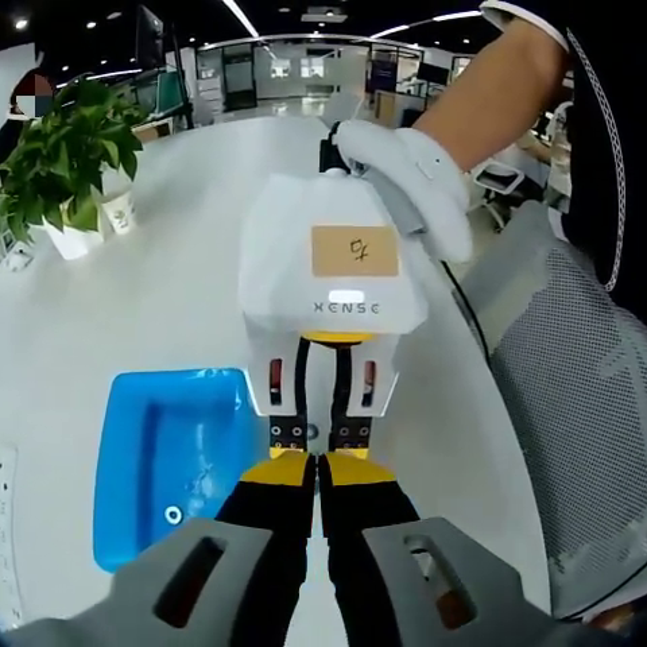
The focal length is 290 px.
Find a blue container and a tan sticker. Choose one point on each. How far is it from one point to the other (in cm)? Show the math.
Blue container: pixel (182, 437), depth ~ 21.8 cm
Tan sticker: pixel (344, 250), depth ~ 7.8 cm
Gap across the image ~ 17.3 cm
Depth gap = 21.8 - 7.8 = 14.0 cm
Distance = sqrt(gap across the image**2 + depth gap**2) = sqrt(17.3**2 + 14.0**2) = 22.3 cm
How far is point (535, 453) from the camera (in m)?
0.21
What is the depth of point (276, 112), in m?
3.60
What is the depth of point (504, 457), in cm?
19.8
